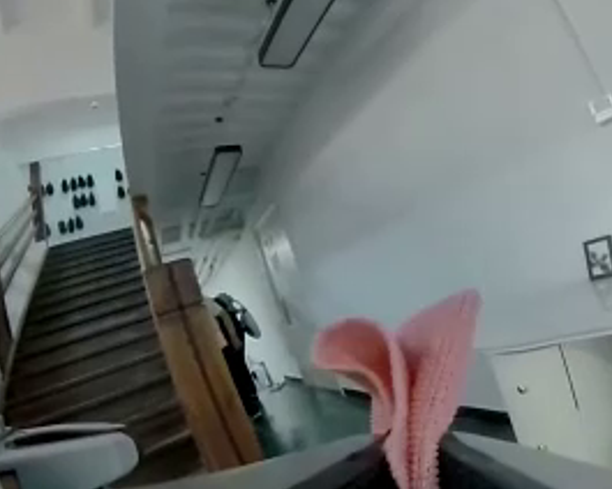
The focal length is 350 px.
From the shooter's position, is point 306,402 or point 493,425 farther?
point 306,402

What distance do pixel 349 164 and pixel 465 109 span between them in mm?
1012

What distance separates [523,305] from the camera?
129.6 centimetres

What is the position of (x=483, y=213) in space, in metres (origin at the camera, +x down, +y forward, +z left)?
(-0.150, 1.416, -0.790)

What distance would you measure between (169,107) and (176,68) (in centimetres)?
39.8

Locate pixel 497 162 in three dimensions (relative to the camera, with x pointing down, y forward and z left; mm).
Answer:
(-366, 1301, -797)

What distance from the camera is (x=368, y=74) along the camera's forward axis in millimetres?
1971

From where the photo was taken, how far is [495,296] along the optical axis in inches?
56.38

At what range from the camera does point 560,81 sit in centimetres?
97.6

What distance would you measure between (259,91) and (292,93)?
0.266 meters

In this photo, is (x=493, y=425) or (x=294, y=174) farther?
(x=294, y=174)

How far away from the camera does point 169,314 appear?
3.628 ft

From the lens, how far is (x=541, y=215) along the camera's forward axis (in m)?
1.153

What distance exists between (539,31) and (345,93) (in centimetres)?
136.1

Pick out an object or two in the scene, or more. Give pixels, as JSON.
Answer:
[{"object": "cloth", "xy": [405, 464]}, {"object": "wooden staircase", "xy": [109, 305]}]

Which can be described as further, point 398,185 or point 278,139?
point 278,139

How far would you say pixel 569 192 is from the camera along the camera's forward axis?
1027 millimetres

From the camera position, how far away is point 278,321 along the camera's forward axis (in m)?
4.463
